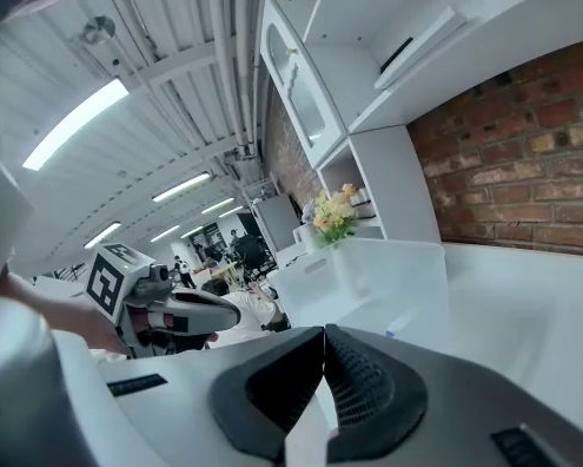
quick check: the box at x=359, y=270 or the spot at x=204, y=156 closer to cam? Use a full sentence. Of the box at x=359, y=270 and the spot at x=204, y=156, the camera is closer to the box at x=359, y=270.
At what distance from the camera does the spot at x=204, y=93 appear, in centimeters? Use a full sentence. In this image, the depth of the spot at x=204, y=93 is roughly 179.7 cm.
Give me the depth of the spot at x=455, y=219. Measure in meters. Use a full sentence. From the lens, the spot at x=455, y=219 is about 0.468 m away.
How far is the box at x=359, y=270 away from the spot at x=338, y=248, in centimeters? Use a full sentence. As the crow flies, the box at x=359, y=270 to the spot at x=338, y=248 is 9.8 cm.
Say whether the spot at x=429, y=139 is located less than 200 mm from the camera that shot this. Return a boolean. False
